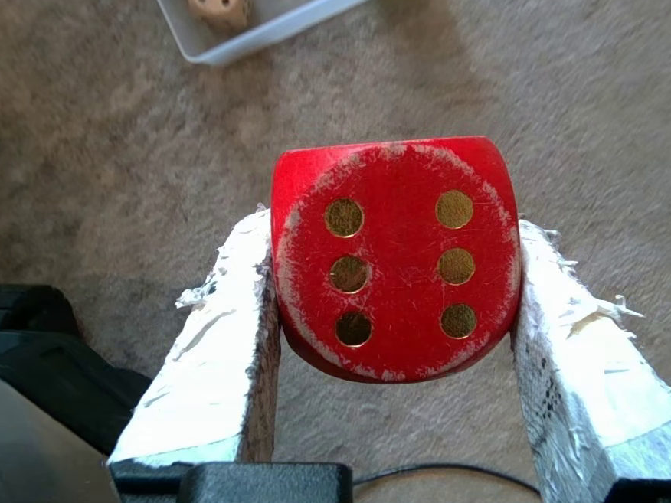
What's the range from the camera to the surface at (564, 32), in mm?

502mm.

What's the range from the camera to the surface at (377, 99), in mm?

515mm.

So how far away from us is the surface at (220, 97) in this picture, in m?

0.519m.

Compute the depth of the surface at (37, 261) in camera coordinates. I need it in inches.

21.5in.

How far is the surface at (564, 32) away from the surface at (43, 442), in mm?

576mm.

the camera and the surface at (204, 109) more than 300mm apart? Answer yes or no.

Yes.

